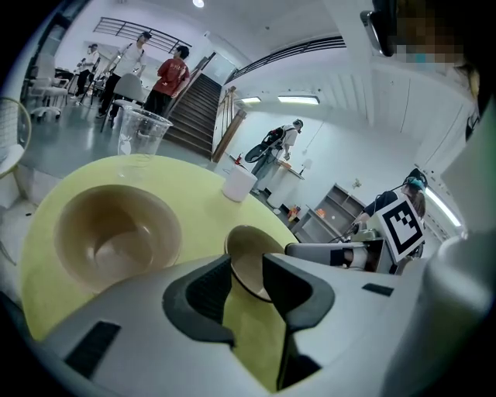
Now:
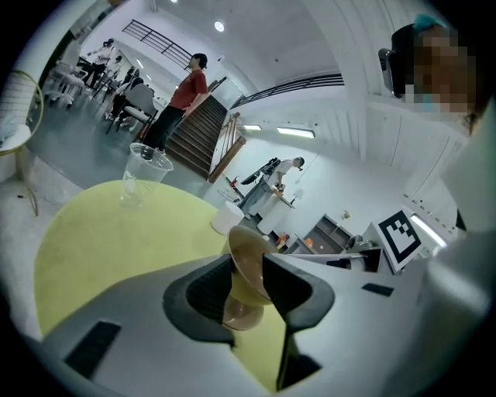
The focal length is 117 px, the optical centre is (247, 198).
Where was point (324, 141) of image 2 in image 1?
[329, 107]
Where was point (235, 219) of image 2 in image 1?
[248, 182]
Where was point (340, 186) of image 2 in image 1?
[350, 154]
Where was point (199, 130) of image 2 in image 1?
[196, 111]
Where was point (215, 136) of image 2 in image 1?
[213, 114]
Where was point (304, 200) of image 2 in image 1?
[313, 170]
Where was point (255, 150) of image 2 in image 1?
[257, 123]
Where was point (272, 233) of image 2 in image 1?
[282, 206]
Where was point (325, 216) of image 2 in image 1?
[335, 186]
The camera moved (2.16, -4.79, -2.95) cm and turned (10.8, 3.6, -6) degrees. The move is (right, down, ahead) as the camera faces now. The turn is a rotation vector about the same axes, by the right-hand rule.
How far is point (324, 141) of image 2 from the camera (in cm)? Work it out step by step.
Match in image 1: (329, 107)
Lens distortion: too large to triangulate
Estimated depth ≈ 241.9 cm
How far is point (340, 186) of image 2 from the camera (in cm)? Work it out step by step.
Match in image 1: (350, 154)
Lens distortion: too large to triangulate
Estimated depth ≈ 187.4 cm
